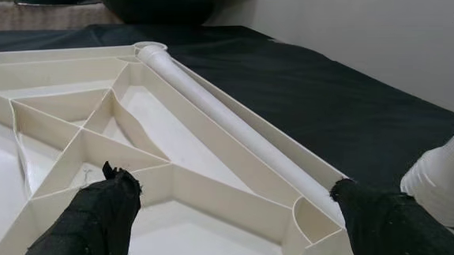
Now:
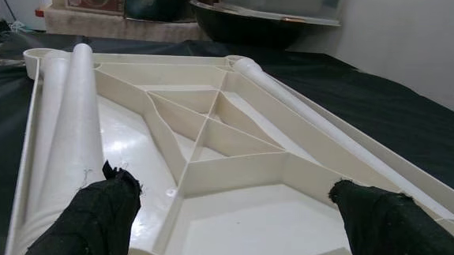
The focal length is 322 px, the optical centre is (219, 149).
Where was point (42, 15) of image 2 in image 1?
out of view
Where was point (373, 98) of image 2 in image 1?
[288, 69]
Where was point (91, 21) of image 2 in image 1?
out of view
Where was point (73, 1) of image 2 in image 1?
out of view
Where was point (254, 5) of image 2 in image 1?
out of view
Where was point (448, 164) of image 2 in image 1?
[357, 131]
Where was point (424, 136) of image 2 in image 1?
[335, 104]
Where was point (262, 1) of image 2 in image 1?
out of view
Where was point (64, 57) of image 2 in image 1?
out of view
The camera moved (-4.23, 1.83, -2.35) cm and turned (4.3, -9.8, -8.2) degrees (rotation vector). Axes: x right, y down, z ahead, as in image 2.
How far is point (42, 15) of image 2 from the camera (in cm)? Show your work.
Same point in image 1: out of view, so can't triangulate
Estimated depth: about 95.0 cm
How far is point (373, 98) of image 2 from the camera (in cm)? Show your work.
Same point in image 1: (288, 69)
Lens distortion: small
With the camera's turn undone = (288, 69) rotated by (-4.3, 9.8, 8.2) degrees = (356, 106)
Parallax in x = 356 - 373 = -17 px
Pixels from centre = 356 - 219 = 137 px
Depth = (focal length * move right - pixels from centre * move ahead) / parallax = (322 * (-4.23) - 137 * (-2.35)) / (-17) = (-1362.06 - (-321.95)) / (-17) = -1040.11 / (-17) = 61.2 cm
